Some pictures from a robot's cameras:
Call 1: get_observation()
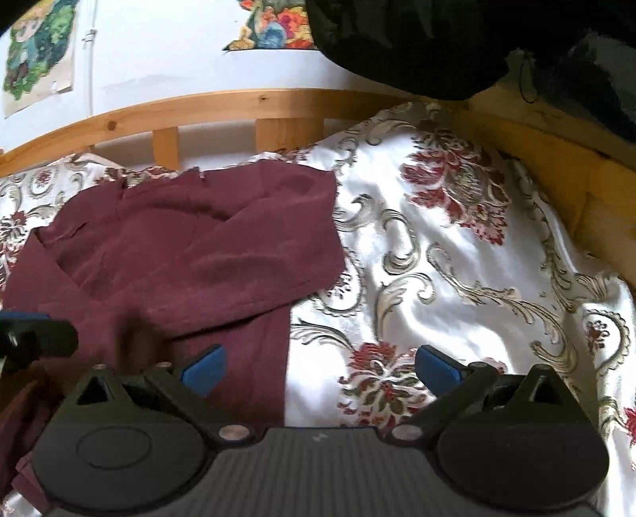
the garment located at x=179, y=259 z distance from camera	0.274 metres.
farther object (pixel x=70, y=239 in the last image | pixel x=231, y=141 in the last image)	Pixel x=231, y=141 in the last image.
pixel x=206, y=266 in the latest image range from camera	0.263 metres.
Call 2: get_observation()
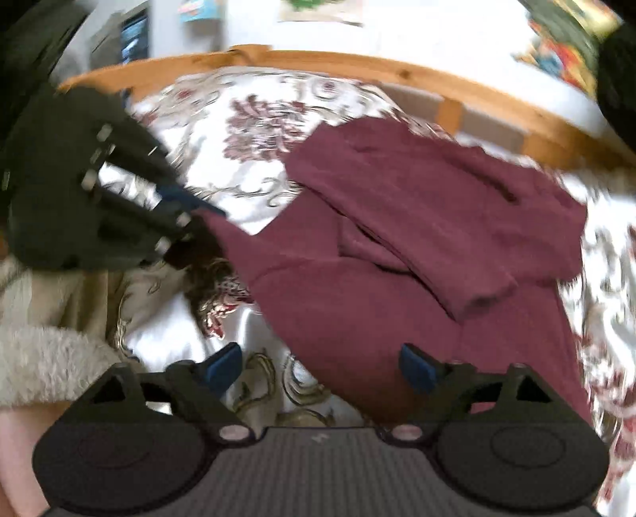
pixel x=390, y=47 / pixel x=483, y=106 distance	0.261 metres.
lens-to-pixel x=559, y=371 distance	0.193 metres.
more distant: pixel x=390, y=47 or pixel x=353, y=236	Pixel x=390, y=47.
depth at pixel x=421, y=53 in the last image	0.488 metres.
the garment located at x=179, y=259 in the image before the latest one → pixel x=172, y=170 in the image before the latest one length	0.283 metres.
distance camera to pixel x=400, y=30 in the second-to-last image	0.201 metres.
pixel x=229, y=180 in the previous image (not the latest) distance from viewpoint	0.364 metres.
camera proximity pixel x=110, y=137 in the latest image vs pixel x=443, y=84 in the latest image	Pixel x=110, y=137 in the latest image.
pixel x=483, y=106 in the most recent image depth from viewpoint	0.442 metres.
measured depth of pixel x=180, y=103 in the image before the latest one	0.399 metres.
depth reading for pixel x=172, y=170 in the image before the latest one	0.458 metres.
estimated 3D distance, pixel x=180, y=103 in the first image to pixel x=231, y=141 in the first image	0.120 metres.
